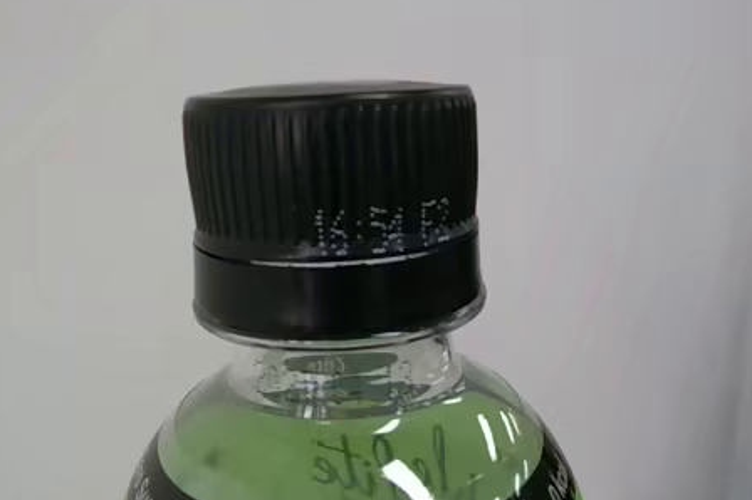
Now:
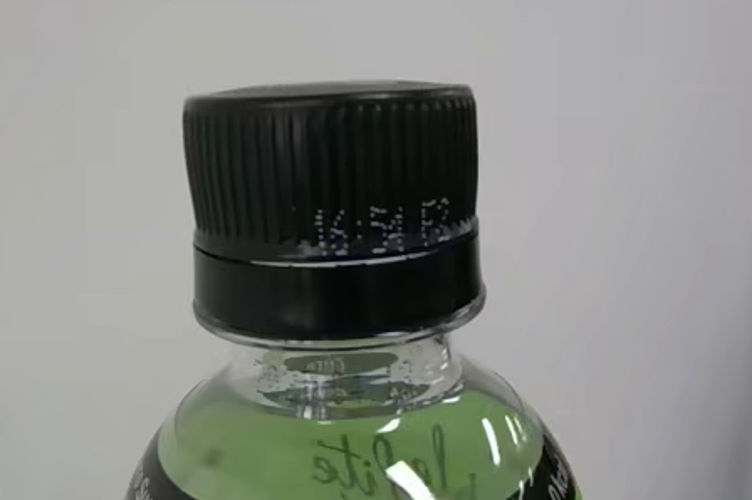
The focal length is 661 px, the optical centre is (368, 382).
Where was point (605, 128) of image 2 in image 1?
[570, 160]
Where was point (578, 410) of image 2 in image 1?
[557, 415]
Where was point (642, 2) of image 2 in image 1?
[599, 42]
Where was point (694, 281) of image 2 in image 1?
[663, 286]
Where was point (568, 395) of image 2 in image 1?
[547, 402]
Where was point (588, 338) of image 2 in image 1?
[563, 349]
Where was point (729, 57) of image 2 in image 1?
[687, 79]
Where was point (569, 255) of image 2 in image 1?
[542, 278]
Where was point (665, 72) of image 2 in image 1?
[625, 102]
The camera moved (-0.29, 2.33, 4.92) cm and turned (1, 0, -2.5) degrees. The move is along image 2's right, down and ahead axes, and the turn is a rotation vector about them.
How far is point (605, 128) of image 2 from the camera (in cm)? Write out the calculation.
In image 1: (570, 160)
Lens distortion: small
With the camera's turn undone = (570, 160) rotated by (-1, 0, 2.5) degrees = (578, 182)
Disparity in y = 182 - 128 = 54 px
Pixels from centre = 182 - 382 = -200 px
Depth = (focal length × move down - pixels from centre × move ahead) / disparity = (661 × 2.33 - (-200) × 4.92) / 54 = (1540.13 - (-984)) / 54 = 2524.13 / 54 = 46.7 cm
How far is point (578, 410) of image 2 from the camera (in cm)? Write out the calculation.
In image 1: (557, 415)
Lens distortion: small
With the camera's turn undone = (557, 415) rotated by (-1, 0, 2.5) degrees = (555, 435)
Disparity in y = 435 - 410 = 25 px
Pixels from centre = 435 - 382 = 53 px
Depth = (focal length × move down - pixels from centre × move ahead) / disparity = (661 × 2.33 - 53 × 4.92) / 25 = (1540.13 - 260.76) / 25 = 1279.37 / 25 = 51.2 cm
